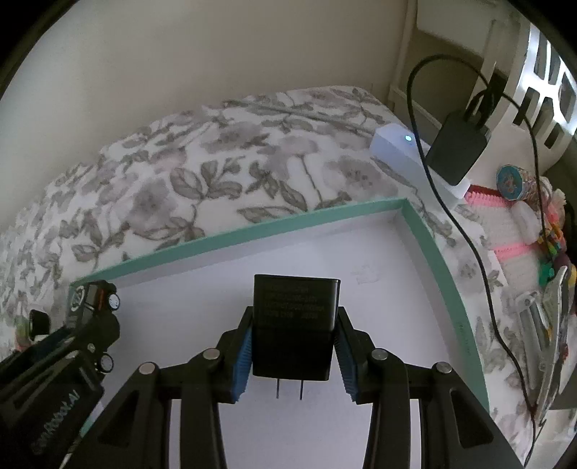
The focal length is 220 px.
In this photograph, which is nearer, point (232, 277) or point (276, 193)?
point (232, 277)

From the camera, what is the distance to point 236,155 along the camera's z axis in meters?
0.212

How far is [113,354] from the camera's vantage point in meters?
0.120

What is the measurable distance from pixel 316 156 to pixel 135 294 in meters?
0.211

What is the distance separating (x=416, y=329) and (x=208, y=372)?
0.137 metres

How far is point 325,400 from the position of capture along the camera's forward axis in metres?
0.116

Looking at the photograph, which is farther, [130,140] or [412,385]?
[130,140]

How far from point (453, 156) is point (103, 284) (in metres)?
0.291

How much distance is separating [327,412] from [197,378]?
9.4 centimetres

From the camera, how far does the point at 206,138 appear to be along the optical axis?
9.10 inches

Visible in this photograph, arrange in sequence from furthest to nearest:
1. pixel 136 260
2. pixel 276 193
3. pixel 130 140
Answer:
pixel 130 140 > pixel 276 193 > pixel 136 260

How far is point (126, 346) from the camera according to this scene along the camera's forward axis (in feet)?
0.409

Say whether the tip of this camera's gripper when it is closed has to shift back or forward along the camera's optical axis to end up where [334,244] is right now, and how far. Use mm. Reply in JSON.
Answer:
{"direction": "forward", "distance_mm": 35}

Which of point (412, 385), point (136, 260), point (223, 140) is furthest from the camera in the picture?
point (223, 140)

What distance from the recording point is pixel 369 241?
16.5 cm

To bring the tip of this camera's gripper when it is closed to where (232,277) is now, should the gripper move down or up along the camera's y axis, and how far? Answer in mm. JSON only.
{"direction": "up", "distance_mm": 20}

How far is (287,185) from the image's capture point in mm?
194

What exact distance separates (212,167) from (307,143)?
10.5 centimetres

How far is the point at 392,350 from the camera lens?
0.129 meters

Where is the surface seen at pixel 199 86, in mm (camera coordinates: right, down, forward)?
(-160, -288, 274)

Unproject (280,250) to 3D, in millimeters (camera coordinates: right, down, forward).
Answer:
(-9, -3, 161)

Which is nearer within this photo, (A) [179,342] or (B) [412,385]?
(B) [412,385]

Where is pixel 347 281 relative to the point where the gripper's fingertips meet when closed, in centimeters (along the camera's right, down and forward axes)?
(3.7, -1.8, 2.2)

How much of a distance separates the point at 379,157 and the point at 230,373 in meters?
0.236

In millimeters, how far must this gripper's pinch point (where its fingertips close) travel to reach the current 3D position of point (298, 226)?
59

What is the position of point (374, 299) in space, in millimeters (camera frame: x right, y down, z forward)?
(57, 31, 145)

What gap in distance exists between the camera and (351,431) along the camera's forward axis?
0.105 m
